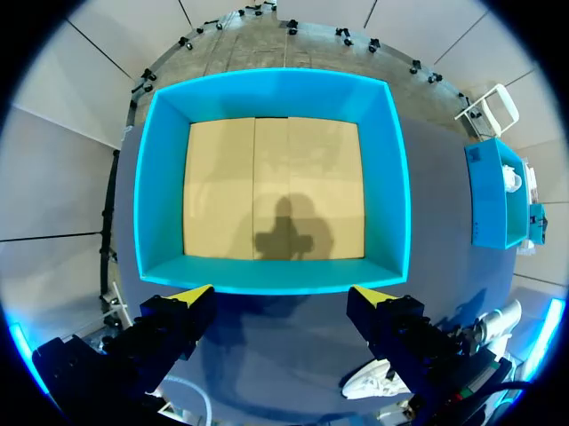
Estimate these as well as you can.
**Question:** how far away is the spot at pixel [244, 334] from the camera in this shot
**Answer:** about 34.3 cm

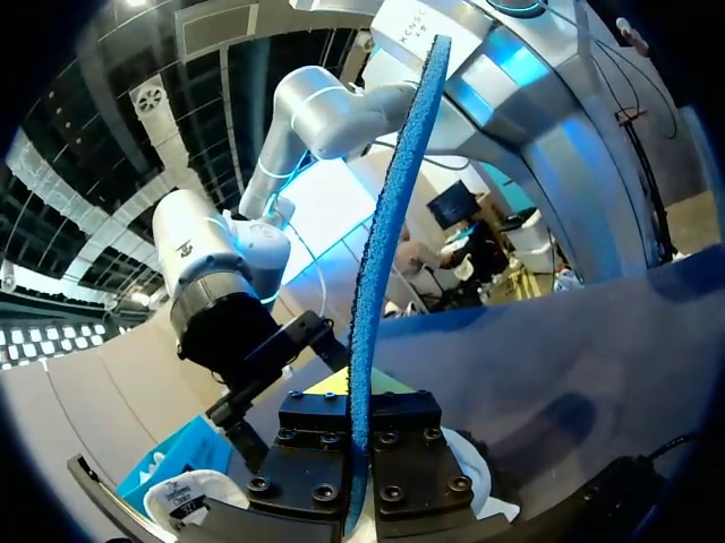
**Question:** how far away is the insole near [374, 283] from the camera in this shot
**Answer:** about 6.1 cm

